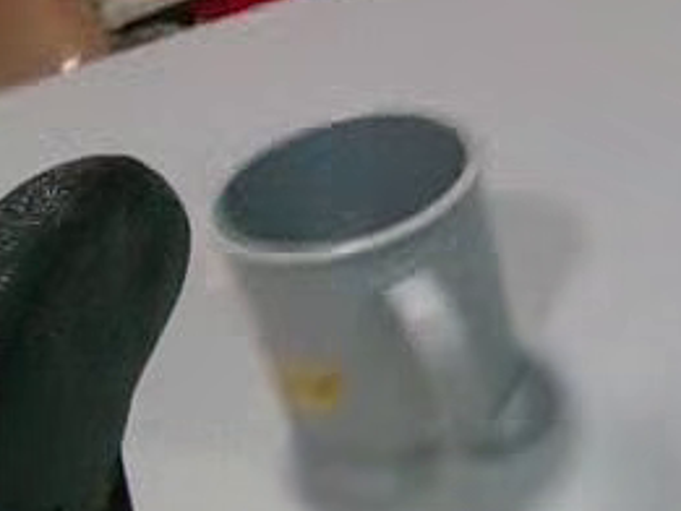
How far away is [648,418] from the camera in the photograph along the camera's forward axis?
31.2 centimetres

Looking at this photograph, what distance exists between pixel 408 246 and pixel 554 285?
0.11 metres

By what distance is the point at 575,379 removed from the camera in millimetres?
332

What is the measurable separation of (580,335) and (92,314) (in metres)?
0.28

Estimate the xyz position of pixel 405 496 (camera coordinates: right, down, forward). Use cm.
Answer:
(1.9, 6.8, 31.3)

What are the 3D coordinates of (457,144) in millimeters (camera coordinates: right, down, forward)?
(33, -32, 302)

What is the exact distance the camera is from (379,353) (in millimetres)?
293

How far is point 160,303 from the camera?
100mm

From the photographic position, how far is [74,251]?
0.268ft

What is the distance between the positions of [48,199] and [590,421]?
256 mm

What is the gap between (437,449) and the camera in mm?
321

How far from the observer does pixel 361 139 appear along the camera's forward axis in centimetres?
33.3

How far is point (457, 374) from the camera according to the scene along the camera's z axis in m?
0.30

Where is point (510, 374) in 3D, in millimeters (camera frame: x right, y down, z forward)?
(52, 36, 327)

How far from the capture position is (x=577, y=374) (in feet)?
1.10
